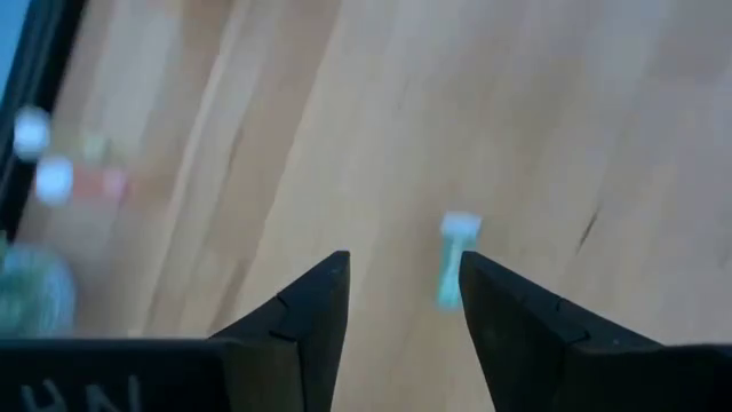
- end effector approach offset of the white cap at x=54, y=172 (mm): 172
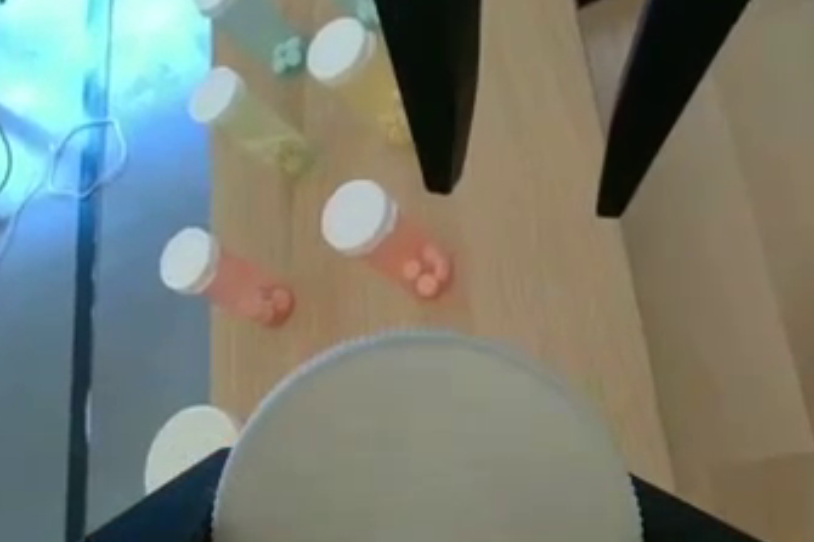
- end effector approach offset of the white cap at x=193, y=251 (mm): 220
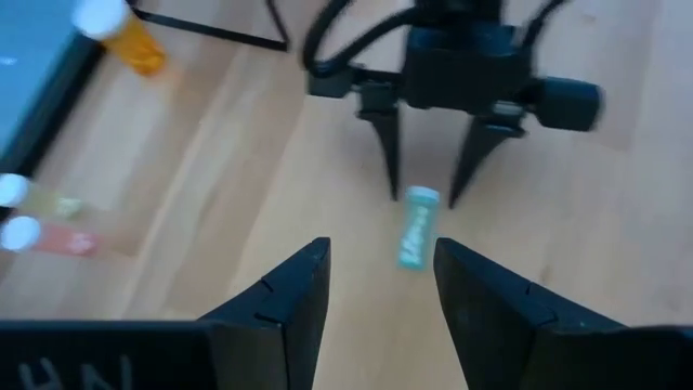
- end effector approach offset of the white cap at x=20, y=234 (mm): 141
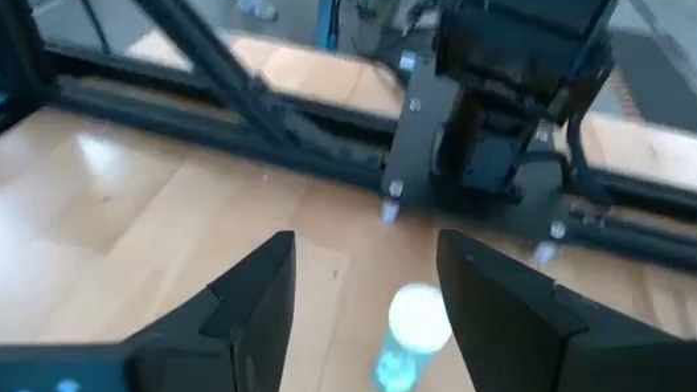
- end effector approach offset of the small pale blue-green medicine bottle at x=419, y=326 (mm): 45
